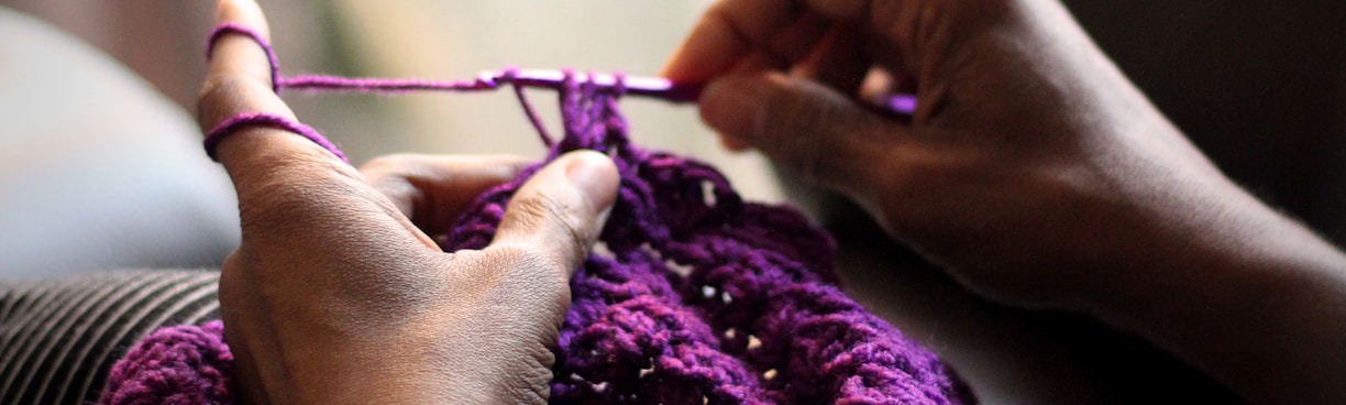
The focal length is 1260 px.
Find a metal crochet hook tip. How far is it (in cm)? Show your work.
Location: (596, 79)
Edges: (481, 74), (698, 90)
Span in pixels = √((698 − 481)² + (90 − 74)²) = 218 px
Actual span ≈ 6.0 cm
Depth = focal length × actual span / span in pixels = 1260 × 6.0 / 218 = 34.7 cm
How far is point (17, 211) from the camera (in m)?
0.351
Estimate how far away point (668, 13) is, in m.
0.469
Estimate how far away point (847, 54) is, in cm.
38.0
